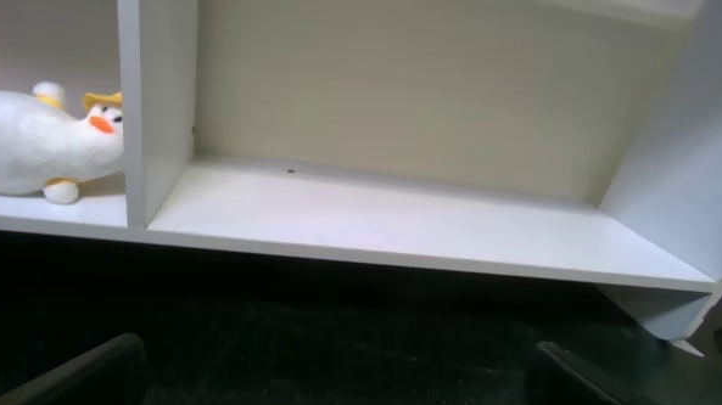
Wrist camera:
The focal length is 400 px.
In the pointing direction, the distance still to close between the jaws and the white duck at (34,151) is 205 millimetres.
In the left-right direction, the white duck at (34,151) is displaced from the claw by 227 millimetres left.
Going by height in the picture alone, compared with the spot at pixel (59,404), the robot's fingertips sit higher.
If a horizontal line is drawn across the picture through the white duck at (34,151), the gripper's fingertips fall below it.
